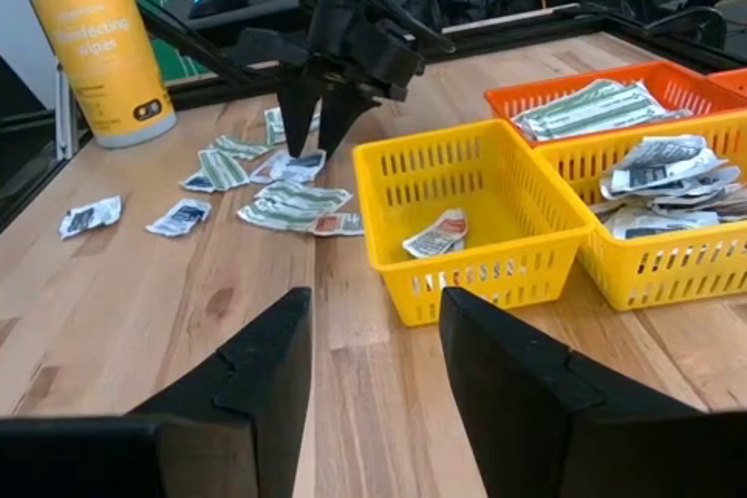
I need to move sideways to line up with the white packet at pixel [98, 214], and the move is 23.5 cm to the left.
I need to move sideways to line up with the yellow basket at pixel [466, 166], and the move is 8.9 cm to the right.
I need to move sideways to line up with the orange basket at pixel [678, 87], and the move is 25.8 cm to the right.
The axial distance from the jaws to the yellow basket at pixel [466, 166] is 27.6 cm.
Looking down the gripper's axis, the fingertips are behind the white packet at pixel [98, 214] by 35.4 cm.
In the gripper frame, the vertical correction needed to align with the orange basket at pixel [678, 87] is 1.7 cm up.
The along-axis distance from the fingertips to the orange basket at pixel [678, 87] works out to 30.8 cm.
